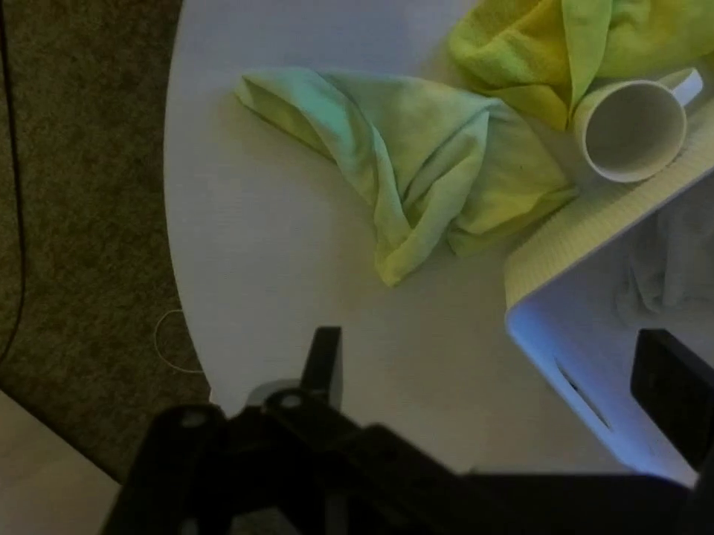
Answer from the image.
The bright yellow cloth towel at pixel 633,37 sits 48.1 cm from the camera.
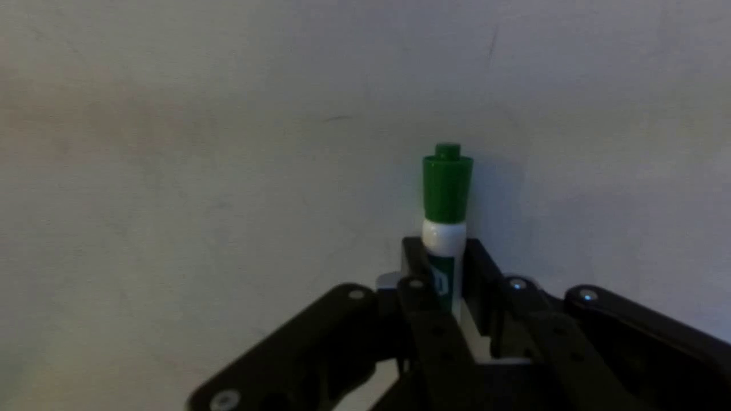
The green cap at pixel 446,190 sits 14.9 cm from the camera.
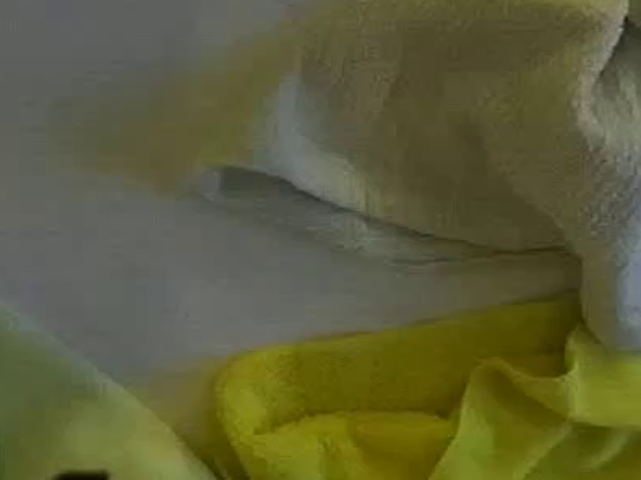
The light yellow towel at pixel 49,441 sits 52.8 cm from the camera.
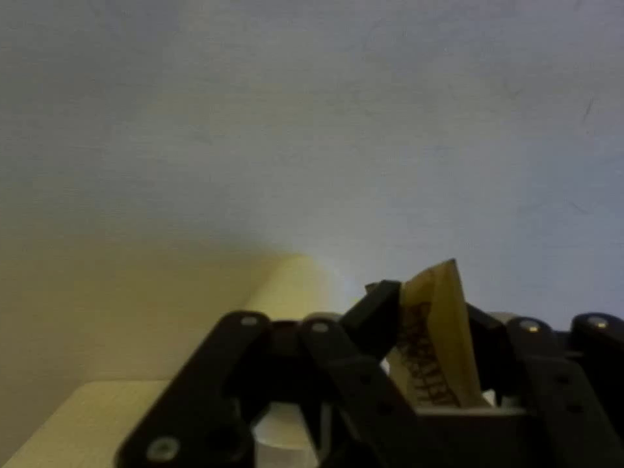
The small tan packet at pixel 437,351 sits 13.5 cm from the camera.
